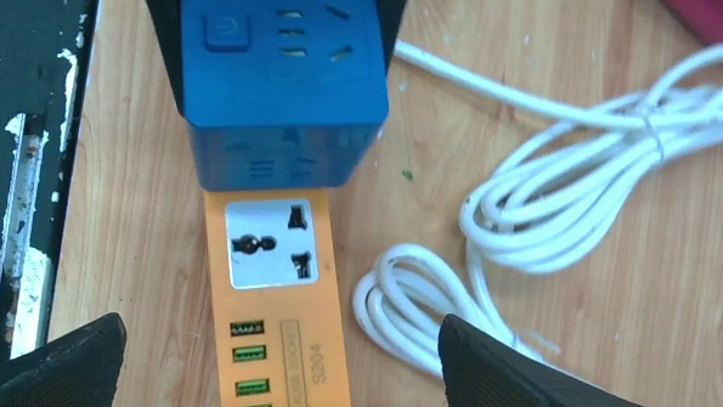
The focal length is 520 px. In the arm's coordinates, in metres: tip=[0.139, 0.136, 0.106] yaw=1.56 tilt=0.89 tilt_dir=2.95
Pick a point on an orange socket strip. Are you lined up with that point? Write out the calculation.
Orange socket strip: pixel (284, 396)
Going straight down, the gripper lands at: (257, 312)
Error right in the picture ≈ 0.010 m
Error up in the picture ≈ -0.031 m
Picture right, in the arm's axes = (cos(yaw), sin(yaw)) = (cos(1.56), sin(1.56)) = (0.011, 1.000)
Picture up, in the arm's axes = (-sin(yaw), cos(yaw)) = (-1.000, 0.011)
Move = error right × picture right + error up × picture up = 0.010 × (0.011, 1.000) + (-0.031) × (-1.000, 0.011) = (0.031, 0.010) m
New position = tip + move = (0.139, 0.136) + (0.031, 0.010) = (0.170, 0.146) m
Length of the move = √(0.031² + 0.010²) = 0.033 m
Lined up (within 0.02 m)? 0.033 ≥ 0.02, so no
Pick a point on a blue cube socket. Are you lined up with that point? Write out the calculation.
Blue cube socket: pixel (284, 79)
Going straight down, the gripper lands at: (257, 312)
Error right in the picture ≈ 0.002 m
Error up in the picture ≈ 0.071 m
Picture right, in the arm's axes = (cos(yaw), sin(yaw)) = (cos(1.56), sin(1.56)) = (0.011, 1.000)
Picture up, in the arm's axes = (-sin(yaw), cos(yaw)) = (-1.000, 0.011)
Move = error right × picture right + error up × picture up = 0.002 × (0.011, 1.000) + 0.071 × (-1.000, 0.011) = (-0.071, 0.003) m
New position = tip + move = (0.139, 0.136) + (-0.071, 0.003) = (0.068, 0.139) m
Length of the move = √((-0.071)² + 0.003²) = 0.071 m
Lined up (within 0.02 m)? 0.071 ≥ 0.02, so no
